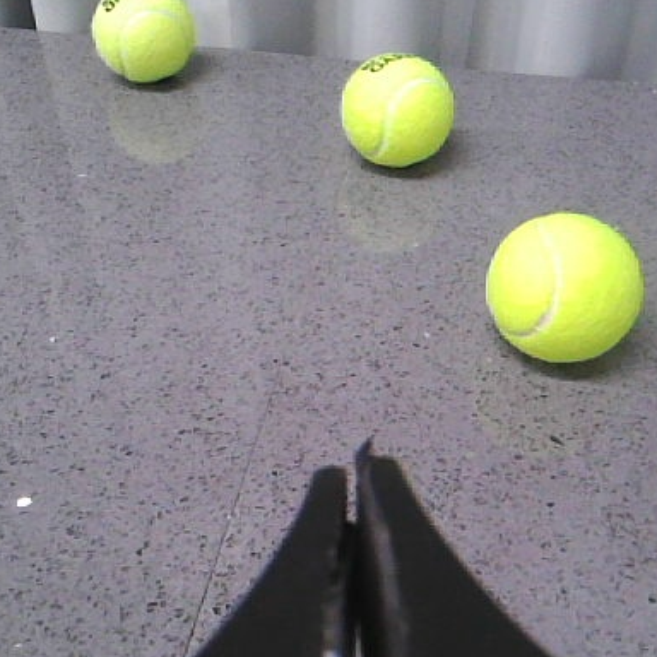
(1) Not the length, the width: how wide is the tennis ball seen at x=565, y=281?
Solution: roughly 6.6 centimeters
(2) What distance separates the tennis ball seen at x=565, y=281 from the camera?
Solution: roughly 35.2 centimeters
